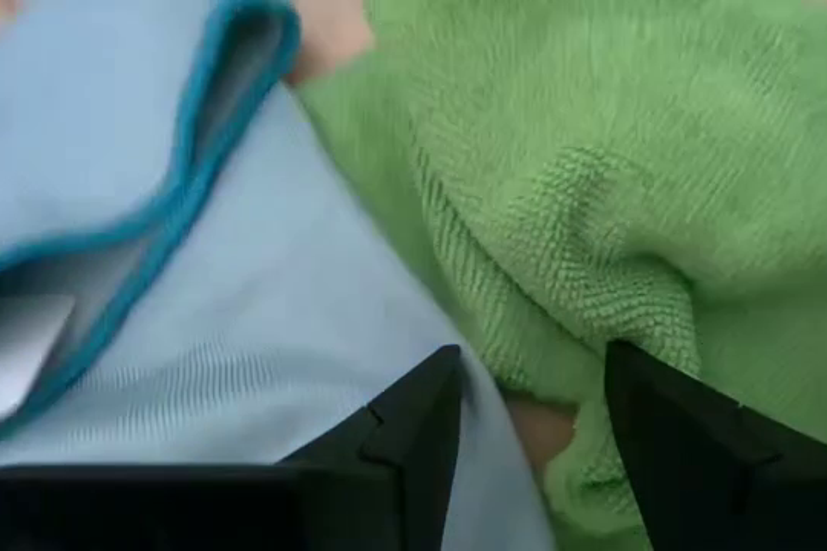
If the white tag near (x=31, y=319) switched sides relative to the gripper, would it end up on the camera's right? yes
If this photo were printed on thin paper, held up to a light and viewed from the back, on which side would the light blue towel near (x=276, y=316) be: left or right? right
To close the sideways distance to the white tag near (x=31, y=319), should the arm shift left or right as seen by the wrist camera? left
